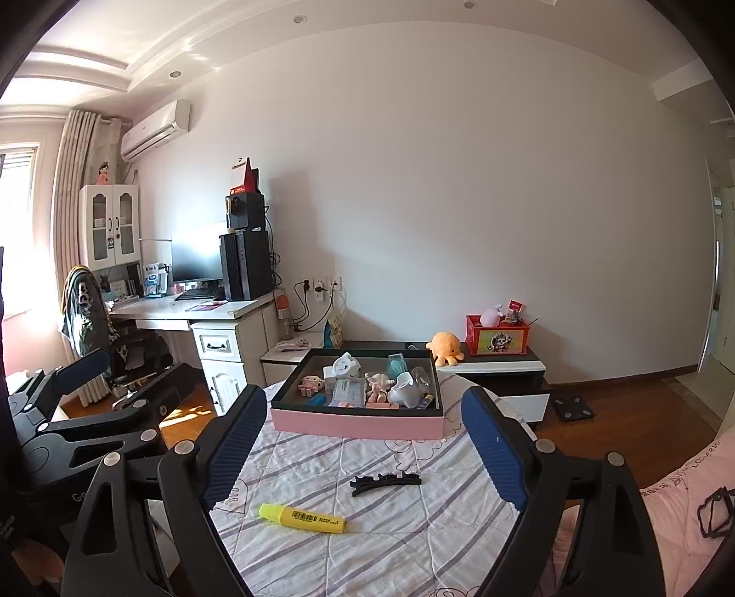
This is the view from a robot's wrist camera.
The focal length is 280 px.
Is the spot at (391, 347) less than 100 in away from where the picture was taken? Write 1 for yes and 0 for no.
1

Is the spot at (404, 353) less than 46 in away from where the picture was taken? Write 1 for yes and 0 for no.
1

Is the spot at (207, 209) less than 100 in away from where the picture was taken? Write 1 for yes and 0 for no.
1

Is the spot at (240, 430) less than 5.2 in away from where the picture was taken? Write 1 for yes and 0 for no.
1

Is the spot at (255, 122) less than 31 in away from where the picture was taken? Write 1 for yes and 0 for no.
0

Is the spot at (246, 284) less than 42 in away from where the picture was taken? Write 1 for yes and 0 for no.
0

